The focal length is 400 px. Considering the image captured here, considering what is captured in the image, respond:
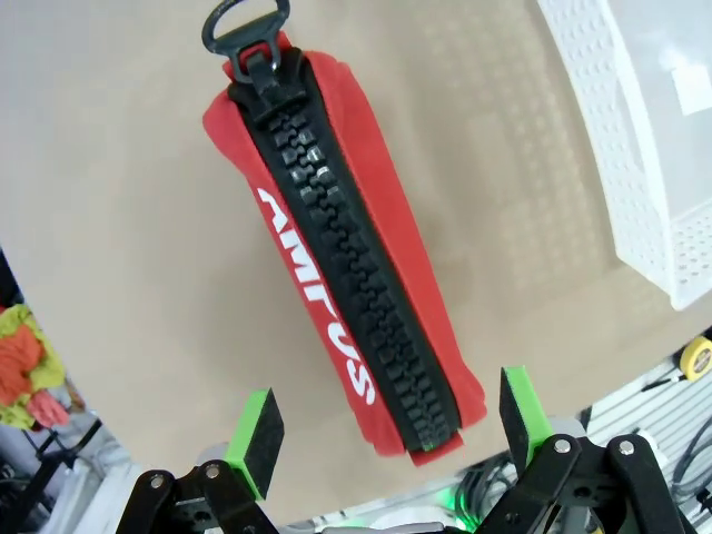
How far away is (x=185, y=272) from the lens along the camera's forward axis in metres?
0.24

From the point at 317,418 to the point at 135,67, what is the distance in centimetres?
27.2

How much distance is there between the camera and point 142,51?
20.2 cm

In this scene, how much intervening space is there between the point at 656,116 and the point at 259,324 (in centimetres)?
32.2

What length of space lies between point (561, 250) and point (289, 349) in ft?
0.64

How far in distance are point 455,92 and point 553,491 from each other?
214 mm

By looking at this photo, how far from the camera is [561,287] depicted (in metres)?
0.26

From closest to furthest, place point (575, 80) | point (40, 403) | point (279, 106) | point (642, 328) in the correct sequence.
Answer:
point (279, 106), point (575, 80), point (642, 328), point (40, 403)

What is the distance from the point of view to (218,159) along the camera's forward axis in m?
0.23

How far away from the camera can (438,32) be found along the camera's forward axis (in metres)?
0.21

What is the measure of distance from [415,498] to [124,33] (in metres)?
0.58

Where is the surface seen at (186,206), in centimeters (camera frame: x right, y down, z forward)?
(-10.7, -4.2, 23.3)

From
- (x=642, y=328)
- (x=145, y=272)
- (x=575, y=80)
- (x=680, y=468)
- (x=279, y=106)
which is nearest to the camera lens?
(x=279, y=106)

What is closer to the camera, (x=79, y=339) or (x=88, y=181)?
(x=88, y=181)

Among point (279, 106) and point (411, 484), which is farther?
point (411, 484)

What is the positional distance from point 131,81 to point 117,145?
0.138ft

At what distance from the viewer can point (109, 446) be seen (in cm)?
135.5

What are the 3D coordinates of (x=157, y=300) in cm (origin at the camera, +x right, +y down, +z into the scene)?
(-13.6, 1.8, 25.0)

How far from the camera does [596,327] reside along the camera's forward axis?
27.2 centimetres

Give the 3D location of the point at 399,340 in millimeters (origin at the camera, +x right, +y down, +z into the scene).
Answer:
(16, 26, 151)

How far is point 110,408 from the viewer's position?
275 millimetres

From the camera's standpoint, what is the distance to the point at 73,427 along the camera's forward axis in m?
1.30

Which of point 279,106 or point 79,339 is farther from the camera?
point 79,339
